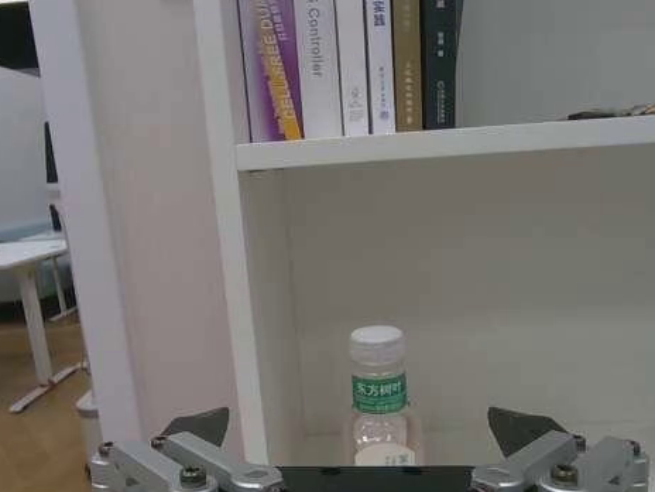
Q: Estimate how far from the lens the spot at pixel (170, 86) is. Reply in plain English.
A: The spot at pixel (170, 86) appears at a camera distance of 0.634m.
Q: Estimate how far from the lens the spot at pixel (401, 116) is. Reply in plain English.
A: The spot at pixel (401, 116) appears at a camera distance of 0.436m.
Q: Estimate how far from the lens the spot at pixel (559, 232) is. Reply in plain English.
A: The spot at pixel (559, 232) appears at a camera distance of 0.627m.
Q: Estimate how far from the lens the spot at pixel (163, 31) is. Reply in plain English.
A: The spot at pixel (163, 31) appears at a camera distance of 0.626m.
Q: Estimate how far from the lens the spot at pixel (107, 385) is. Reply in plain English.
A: The spot at pixel (107, 385) appears at a camera distance of 0.685m.
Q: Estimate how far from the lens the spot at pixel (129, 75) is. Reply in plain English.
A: The spot at pixel (129, 75) appears at a camera distance of 0.636m.
